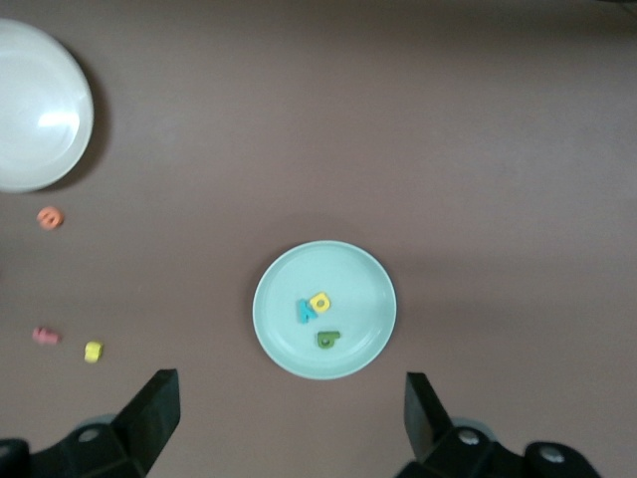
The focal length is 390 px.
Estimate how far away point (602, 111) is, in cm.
54.2
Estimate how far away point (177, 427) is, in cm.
57.1
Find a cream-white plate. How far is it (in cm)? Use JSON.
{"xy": [40, 60], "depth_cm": 48.3}
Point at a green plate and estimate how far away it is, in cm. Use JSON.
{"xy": [279, 299], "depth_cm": 54.3}
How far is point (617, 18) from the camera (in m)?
0.526
